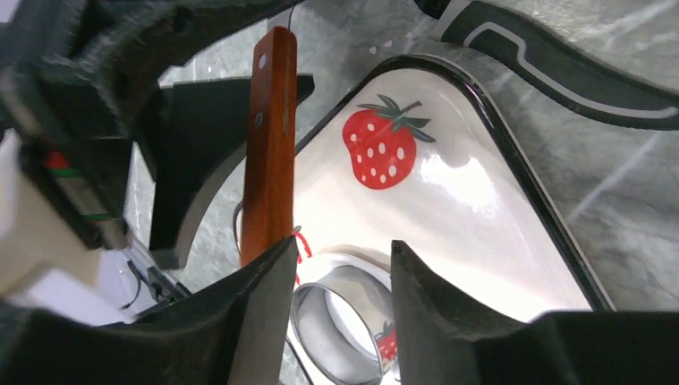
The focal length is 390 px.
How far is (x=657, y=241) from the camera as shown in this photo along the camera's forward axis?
139 millimetres

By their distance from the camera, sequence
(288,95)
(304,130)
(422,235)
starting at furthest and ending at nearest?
(304,130) > (422,235) > (288,95)

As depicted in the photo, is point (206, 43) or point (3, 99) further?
point (206, 43)

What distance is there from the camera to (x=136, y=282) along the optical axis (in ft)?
2.19

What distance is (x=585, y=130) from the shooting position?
5.70 inches

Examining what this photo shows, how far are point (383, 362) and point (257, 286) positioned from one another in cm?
15.9

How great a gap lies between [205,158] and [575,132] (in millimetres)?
156

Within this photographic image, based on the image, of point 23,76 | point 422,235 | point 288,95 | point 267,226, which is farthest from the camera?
point 422,235

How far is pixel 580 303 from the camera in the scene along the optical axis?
6.46 inches

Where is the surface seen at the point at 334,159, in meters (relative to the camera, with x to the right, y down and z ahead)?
(-0.003, -0.021, 0.247)

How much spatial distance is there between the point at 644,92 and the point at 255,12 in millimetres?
138

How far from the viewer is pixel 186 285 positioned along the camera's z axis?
55.0cm

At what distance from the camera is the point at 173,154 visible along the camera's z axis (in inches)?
7.07

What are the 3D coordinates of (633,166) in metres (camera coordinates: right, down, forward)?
(0.109, -0.010, 0.137)

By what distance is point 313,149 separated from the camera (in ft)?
0.85

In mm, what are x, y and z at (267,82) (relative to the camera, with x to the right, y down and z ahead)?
(-31, -48, 172)

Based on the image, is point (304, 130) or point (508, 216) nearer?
point (508, 216)

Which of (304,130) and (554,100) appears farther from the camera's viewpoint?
(304,130)

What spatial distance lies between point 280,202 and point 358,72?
94 millimetres

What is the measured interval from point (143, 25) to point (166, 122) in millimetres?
86

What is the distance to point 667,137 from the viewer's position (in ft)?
0.42

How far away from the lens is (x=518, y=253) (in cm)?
17.8

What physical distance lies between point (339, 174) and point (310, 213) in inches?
1.89
